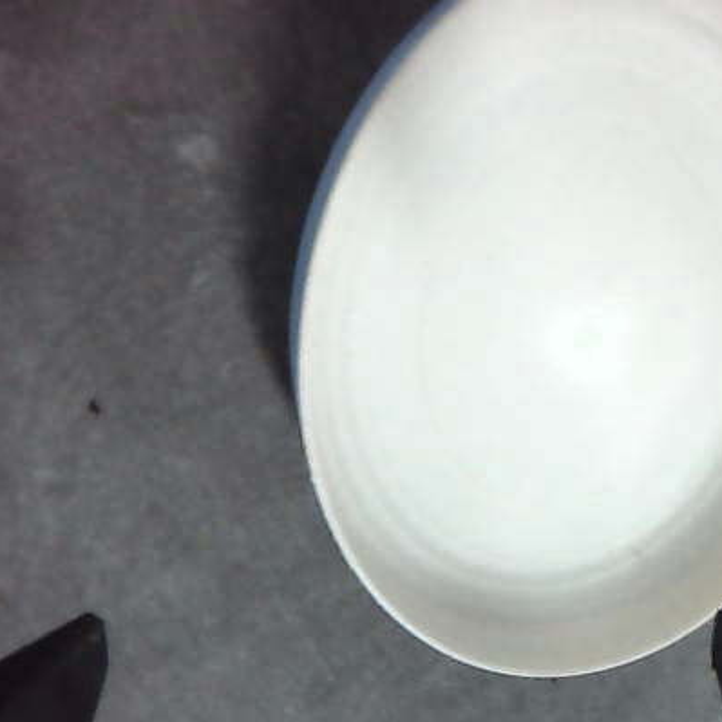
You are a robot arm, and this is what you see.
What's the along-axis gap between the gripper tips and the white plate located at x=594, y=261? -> 14.3 centimetres along the approach axis.
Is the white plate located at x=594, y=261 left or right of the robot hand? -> My answer: right.
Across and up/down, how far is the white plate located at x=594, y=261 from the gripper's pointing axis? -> Go 5.3 centimetres to the right and 3.4 centimetres up.
